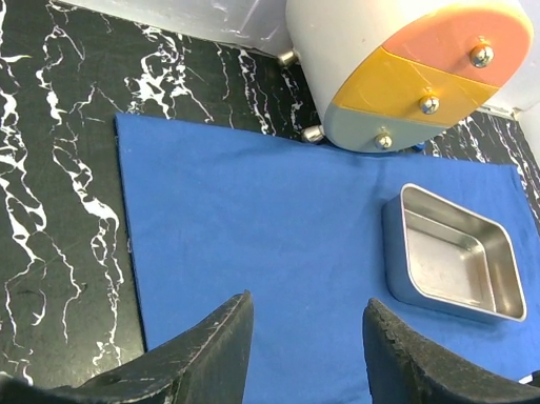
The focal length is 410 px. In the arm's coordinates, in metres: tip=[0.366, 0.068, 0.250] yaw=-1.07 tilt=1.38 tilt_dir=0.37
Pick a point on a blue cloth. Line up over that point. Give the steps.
Blue cloth: at (235, 211)
Where the gripper would land: (143, 388)
Error right in the image: about 0.059 m
Error up in the image: about 0.182 m
Image right, in the arm's axes = (cos(yaw), sin(yaw)) = (cos(-1.07), sin(-1.07)) = (0.480, -0.877)
Image up, in the arm's axes = (-sin(yaw), cos(yaw)) = (0.877, 0.480)
Move = error right * image right + error up * image up = 0.059 * (0.480, -0.877) + 0.182 * (0.877, 0.480) = (0.188, 0.036) m
New position = tip + move = (0.366, 0.068) + (0.188, 0.036) = (0.554, 0.104) m
Distance to move = sqrt(0.188^2 + 0.036^2) = 0.191 m
Lined up to begin with (within 0.02 m)? 0.191 >= 0.02, so no
